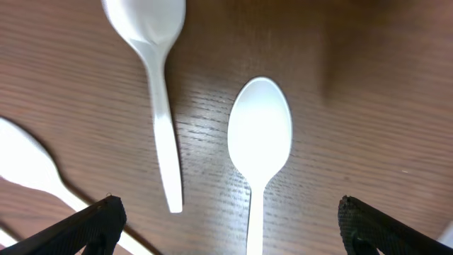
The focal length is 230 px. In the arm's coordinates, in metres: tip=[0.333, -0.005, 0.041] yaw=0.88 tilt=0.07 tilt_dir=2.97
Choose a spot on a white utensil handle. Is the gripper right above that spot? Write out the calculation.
White utensil handle: at (164, 131)
Spot straight below the gripper: (229, 151)
Gap right in the image: about -0.040 m
Gap up in the image: about 0.012 m
Image right, in the arm's axes = (cos(yaw), sin(yaw)) = (cos(0.88), sin(0.88)) = (0.637, 0.771)
Image up, in the arm's axes = (-sin(yaw), cos(yaw)) = (-0.771, 0.637)
Move = gap right * image right + gap up * image up = -0.040 * (0.637, 0.771) + 0.012 * (-0.771, 0.637) = (-0.035, -0.023) m
Goal = tip + move = (0.333, -0.005) + (-0.035, -0.023) = (0.298, -0.028) m
Distance to move = sqrt((-0.035)^2 + (-0.023)^2) = 0.042 m
Lined up (within 0.02 m)? 0.042 >= 0.02, so no
